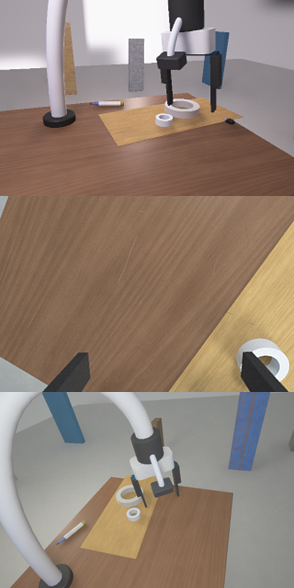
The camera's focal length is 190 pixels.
Input: In this picture, how far from the camera is the roll of tape at column 266, row 349?
1. 199 mm
2. 123 mm
3. 321 mm
4. 76 mm
Output: 1
Input: Which direction and how far sideways to align the fingertips with the roll of tape at column 266, row 349?
1. left 107 mm
2. right 107 mm
Output: 2
